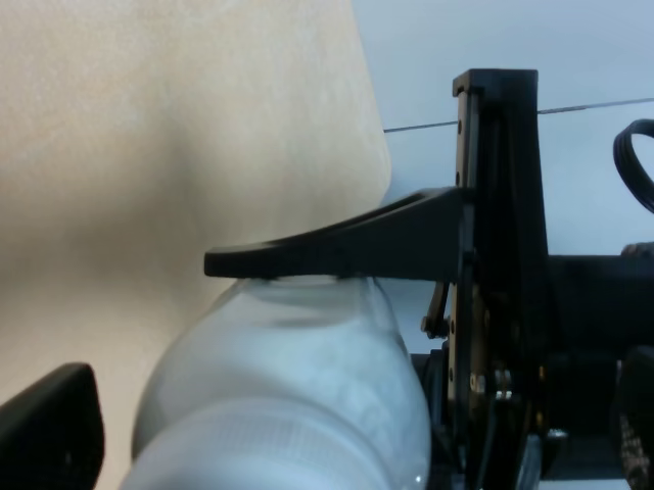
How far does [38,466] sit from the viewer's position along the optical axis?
8.5 cm

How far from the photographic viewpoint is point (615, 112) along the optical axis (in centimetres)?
36.6

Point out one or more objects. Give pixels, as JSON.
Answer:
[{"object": "bottle", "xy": [291, 398]}]

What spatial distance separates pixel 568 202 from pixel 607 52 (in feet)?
0.293

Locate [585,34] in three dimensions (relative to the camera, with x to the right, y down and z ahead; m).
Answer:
(0.144, -0.122, 0.357)

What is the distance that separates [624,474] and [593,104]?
31.6 cm

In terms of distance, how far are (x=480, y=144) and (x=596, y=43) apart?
9.82 inches

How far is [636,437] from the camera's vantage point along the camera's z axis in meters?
0.092

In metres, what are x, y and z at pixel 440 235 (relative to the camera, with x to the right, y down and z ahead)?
(0.027, -0.003, 0.153)

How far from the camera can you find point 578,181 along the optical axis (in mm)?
382

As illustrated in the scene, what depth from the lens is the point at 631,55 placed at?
0.357 meters

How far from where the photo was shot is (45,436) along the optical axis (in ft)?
0.290

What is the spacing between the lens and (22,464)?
3.25 inches

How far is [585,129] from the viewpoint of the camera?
0.372 meters

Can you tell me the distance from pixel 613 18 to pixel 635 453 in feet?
1.066
